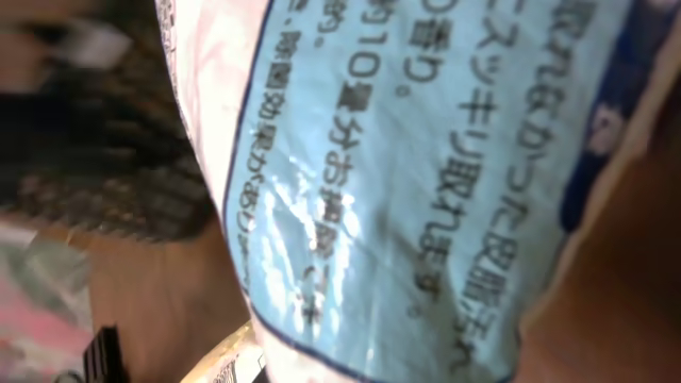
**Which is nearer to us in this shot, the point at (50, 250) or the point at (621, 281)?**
The point at (621, 281) is the nearer one.

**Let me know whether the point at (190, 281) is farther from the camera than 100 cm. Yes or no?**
no

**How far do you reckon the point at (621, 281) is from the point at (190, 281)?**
My estimate is 52.0 cm.

